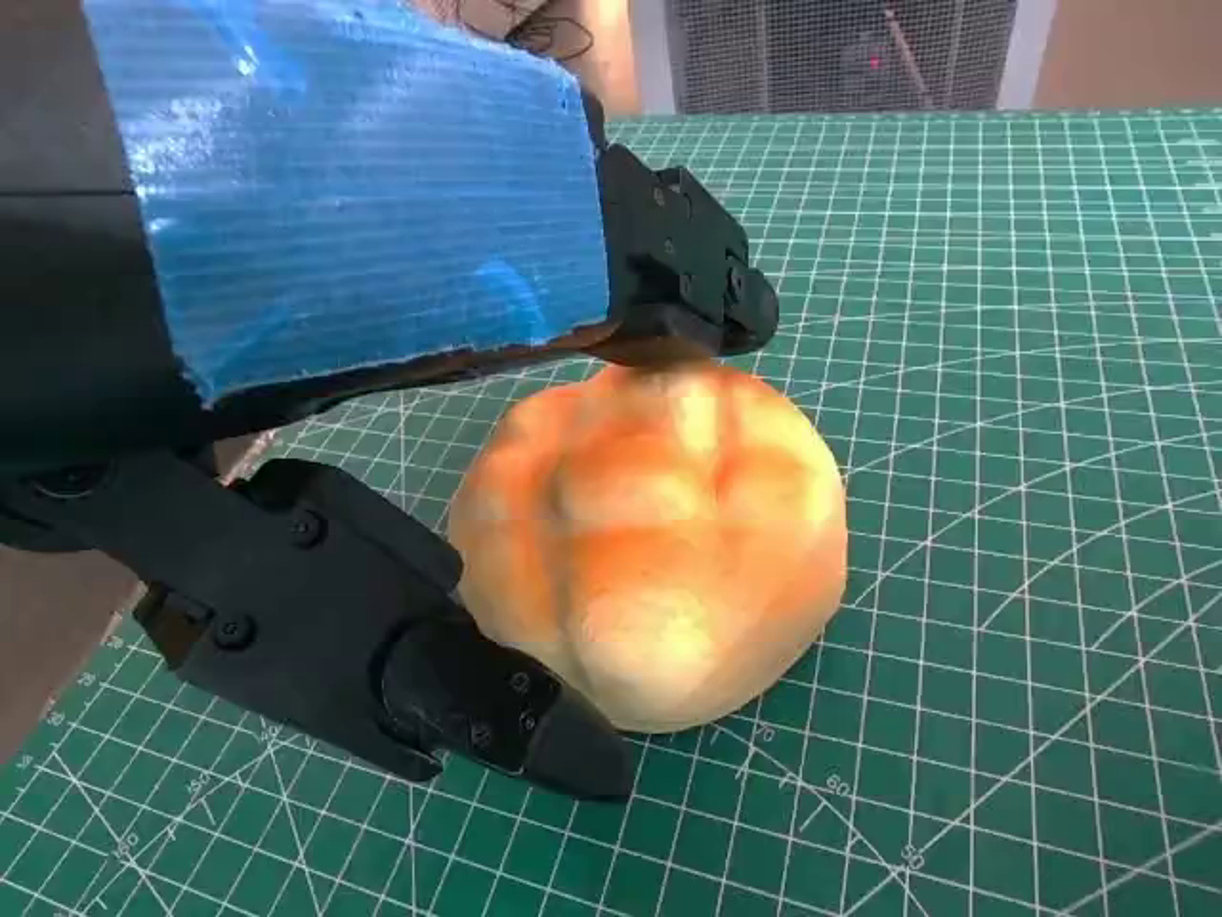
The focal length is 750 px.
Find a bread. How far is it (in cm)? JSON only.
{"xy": [652, 539], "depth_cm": 12.1}
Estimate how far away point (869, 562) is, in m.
0.161
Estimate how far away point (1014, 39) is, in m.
1.102
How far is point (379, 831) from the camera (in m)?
0.140
